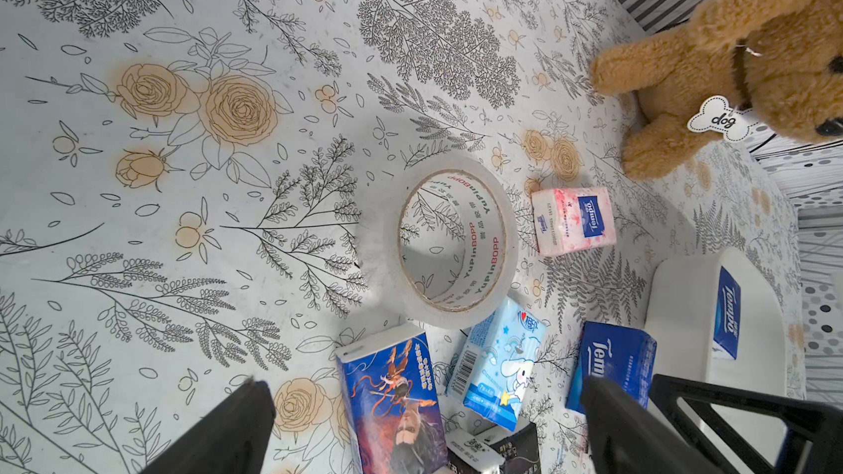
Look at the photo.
- side shift to align with the pink packet at (572, 212): 12.6 cm right
- side shift to align with the translucent tape roll at (449, 195): 2.2 cm right
- forward reach from the jaw tips to the pink packet at (572, 212): 18.3 cm
